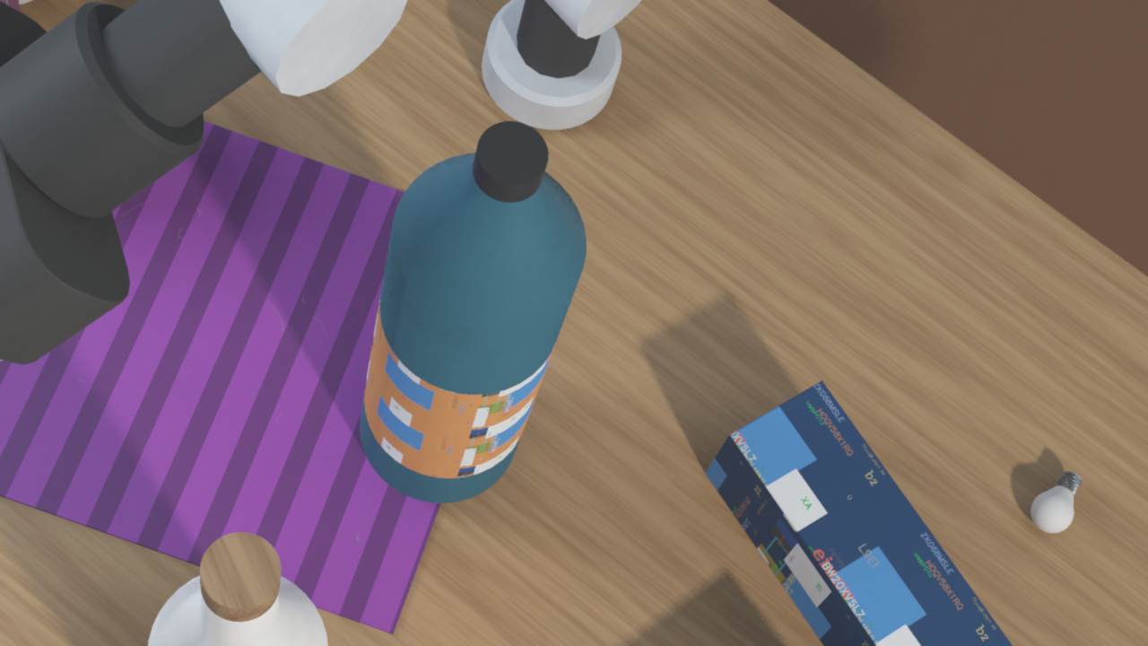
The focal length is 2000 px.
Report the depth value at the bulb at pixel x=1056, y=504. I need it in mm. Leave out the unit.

1120

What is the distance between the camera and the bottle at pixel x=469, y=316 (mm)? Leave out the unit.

873

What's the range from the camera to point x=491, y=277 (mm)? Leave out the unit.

860

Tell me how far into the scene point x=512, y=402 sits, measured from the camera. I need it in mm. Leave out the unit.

973

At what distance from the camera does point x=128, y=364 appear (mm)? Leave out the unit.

1090

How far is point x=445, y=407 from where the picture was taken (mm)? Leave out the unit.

964

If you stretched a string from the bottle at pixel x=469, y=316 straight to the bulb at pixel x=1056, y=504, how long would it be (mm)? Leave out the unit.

415

